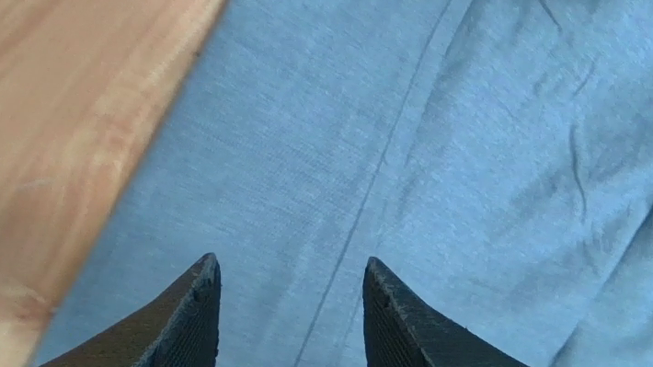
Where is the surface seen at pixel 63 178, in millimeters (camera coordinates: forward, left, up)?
(233, 105, 2)

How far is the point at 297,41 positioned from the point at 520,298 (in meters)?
0.18

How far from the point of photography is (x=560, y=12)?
294mm

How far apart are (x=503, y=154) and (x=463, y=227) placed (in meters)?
0.04

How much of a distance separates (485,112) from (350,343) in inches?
5.03

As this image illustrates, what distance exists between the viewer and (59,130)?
230 mm

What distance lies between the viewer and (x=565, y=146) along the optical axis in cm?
30.9

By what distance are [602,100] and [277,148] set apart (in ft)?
0.57

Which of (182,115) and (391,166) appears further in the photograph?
(391,166)

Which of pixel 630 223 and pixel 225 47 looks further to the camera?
pixel 630 223

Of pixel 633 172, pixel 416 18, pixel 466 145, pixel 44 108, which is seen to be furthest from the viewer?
pixel 633 172

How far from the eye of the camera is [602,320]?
33.7 cm

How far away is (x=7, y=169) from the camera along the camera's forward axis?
226 mm

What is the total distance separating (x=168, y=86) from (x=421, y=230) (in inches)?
5.33

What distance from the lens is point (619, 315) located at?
0.34m

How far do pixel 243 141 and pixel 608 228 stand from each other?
20.6 cm

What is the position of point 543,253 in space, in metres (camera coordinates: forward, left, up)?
(0.316, -0.112, -0.037)

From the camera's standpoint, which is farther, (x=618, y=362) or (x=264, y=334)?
(x=618, y=362)

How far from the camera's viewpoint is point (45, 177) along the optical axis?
9.09 inches

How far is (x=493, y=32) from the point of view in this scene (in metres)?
0.28

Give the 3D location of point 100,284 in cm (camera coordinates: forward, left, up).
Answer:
(24.0, 9.3, -4.2)

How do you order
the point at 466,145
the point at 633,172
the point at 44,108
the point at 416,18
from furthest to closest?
the point at 633,172, the point at 466,145, the point at 416,18, the point at 44,108

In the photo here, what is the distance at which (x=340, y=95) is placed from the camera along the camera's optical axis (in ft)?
0.86
